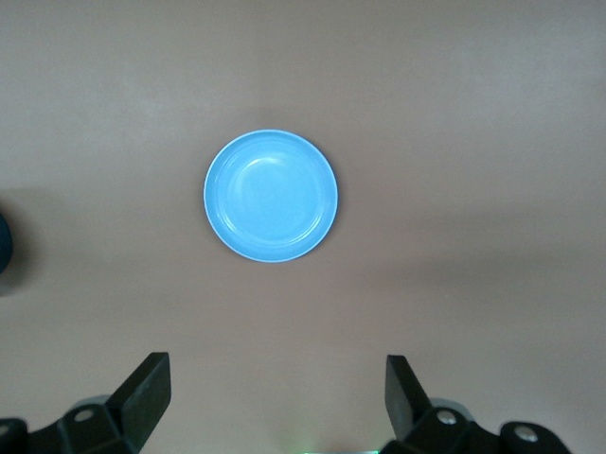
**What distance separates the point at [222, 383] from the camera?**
The distance between the camera and the point at [222, 383] comes out to 636 millimeters.

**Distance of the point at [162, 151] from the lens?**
Along the camera's viewing axis, the point at [162, 151] is 553 millimeters out.

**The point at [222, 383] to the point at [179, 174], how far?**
Measured point to point, the point at [222, 383] and the point at [179, 174] are 365 millimeters apart.

